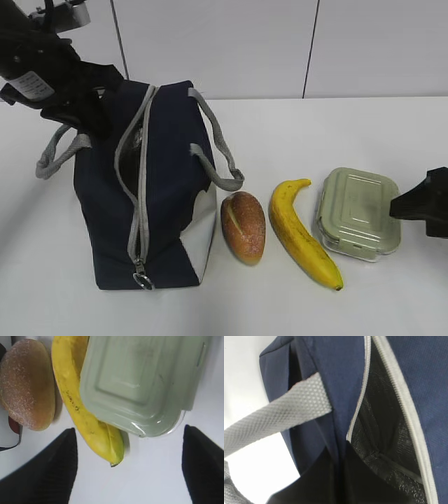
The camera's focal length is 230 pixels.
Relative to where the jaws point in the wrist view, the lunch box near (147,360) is 23mm up.
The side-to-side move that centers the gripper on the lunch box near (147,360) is 15mm right.
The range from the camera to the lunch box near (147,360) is 178mm.
